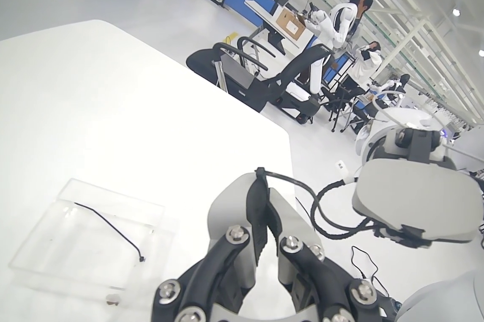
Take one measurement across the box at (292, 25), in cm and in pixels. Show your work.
True size ≈ 31.1 cm
Edge pixels: (280, 14), (301, 34)
Size in pixels = sqrt((301 - 280)^2 + (34 - 14)^2) = 29 px
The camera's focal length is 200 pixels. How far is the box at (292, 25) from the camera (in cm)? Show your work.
Distance from the camera = focal length * true size / size in pixels = 200 * 31.1 / 29 = 214.5 cm
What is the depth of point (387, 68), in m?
4.654
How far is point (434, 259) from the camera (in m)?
2.252
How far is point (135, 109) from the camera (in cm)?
36.5
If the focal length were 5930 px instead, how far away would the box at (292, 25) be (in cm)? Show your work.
Distance from the camera = focal length * true size / size in pixels = 5930 * 31.1 / 29 = 6359.4 cm
